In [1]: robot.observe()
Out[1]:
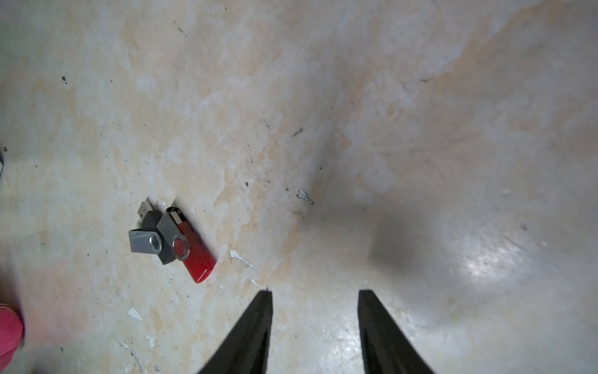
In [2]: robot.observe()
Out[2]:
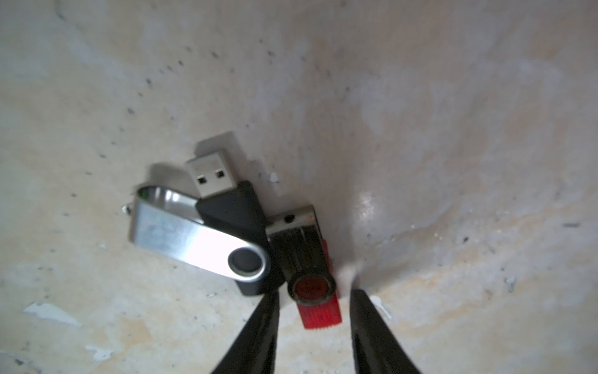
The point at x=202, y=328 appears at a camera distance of 9.8 cm.
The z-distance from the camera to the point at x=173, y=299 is 9.0 cm.
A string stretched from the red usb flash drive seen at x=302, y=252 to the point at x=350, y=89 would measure 5.2 cm.
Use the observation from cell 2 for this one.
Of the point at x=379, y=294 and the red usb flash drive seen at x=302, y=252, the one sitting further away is the point at x=379, y=294.
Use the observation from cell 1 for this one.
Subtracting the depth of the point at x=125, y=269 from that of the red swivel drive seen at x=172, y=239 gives -4.5 cm.
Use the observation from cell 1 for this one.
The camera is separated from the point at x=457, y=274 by 9.5 cm.
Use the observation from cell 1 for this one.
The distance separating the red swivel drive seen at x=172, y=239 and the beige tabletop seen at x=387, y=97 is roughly 16.4 cm.
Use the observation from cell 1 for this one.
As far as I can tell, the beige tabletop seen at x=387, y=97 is 10.0 cm from the camera.
